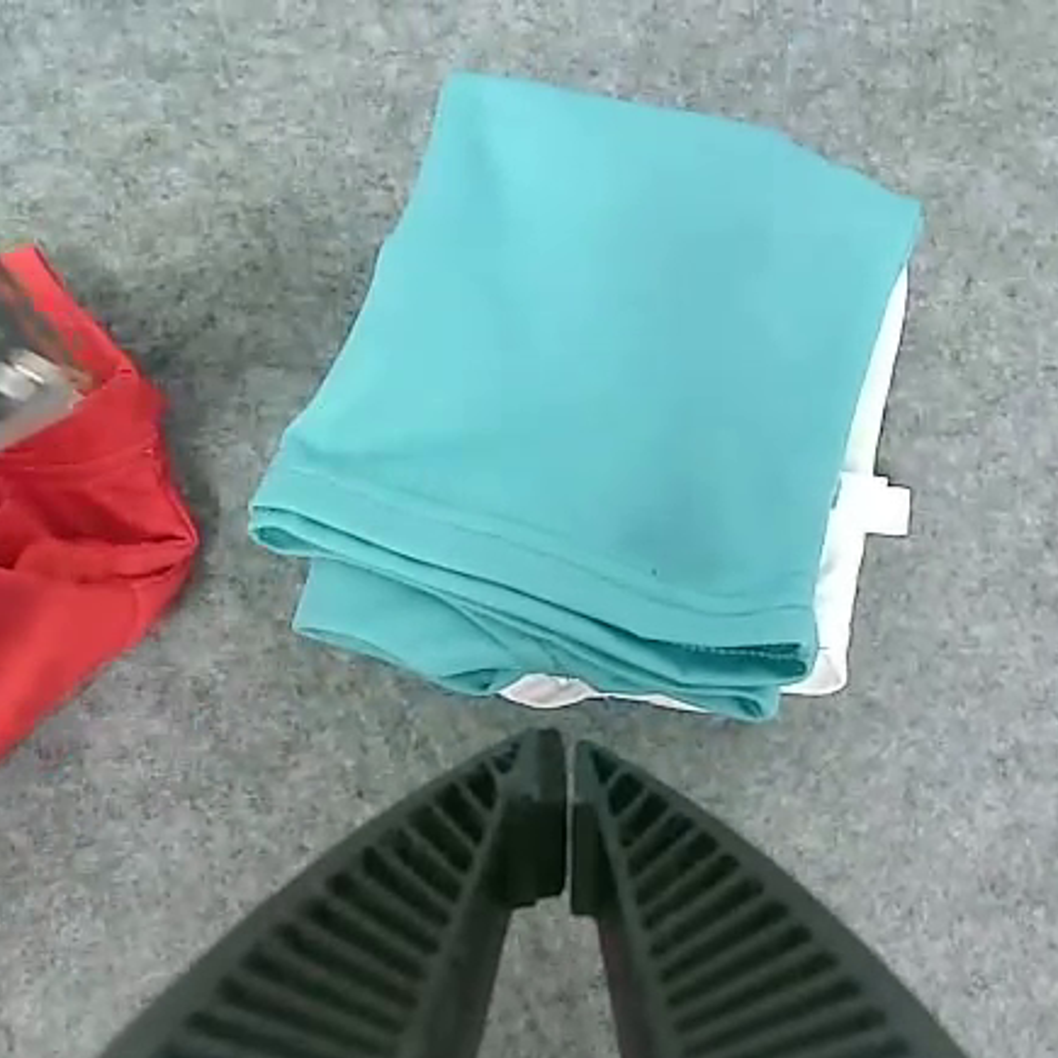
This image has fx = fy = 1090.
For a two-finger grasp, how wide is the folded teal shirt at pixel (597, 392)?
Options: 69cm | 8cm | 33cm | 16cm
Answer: 16cm
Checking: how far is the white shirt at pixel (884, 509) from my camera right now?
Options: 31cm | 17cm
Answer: 31cm
